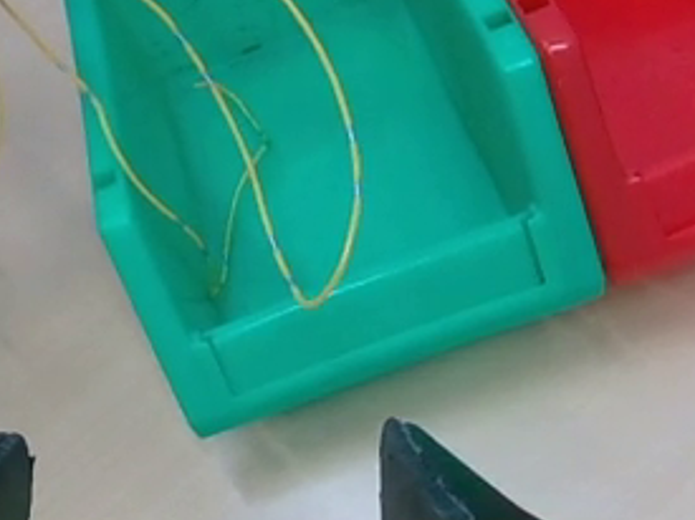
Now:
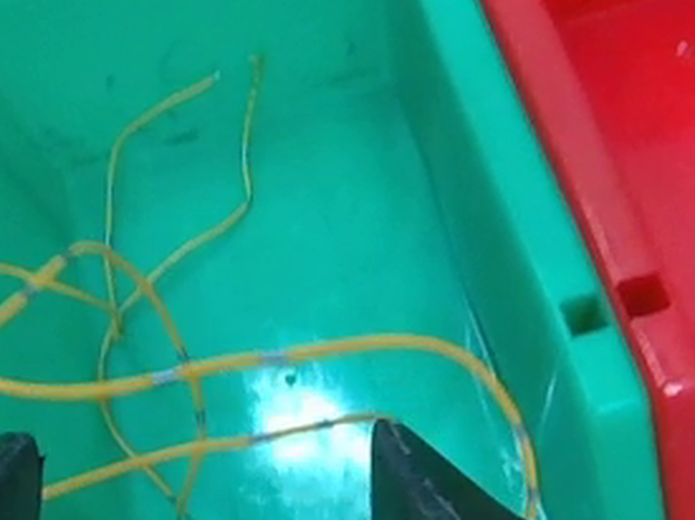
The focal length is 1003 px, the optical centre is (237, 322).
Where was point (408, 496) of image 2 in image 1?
on the gripper
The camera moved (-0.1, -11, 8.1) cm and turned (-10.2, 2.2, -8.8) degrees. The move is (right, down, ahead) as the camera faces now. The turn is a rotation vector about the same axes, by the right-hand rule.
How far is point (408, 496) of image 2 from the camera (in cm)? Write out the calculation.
In image 1: it moves with the camera, so can't triangulate
Depth by eye ≈ 12.1 cm
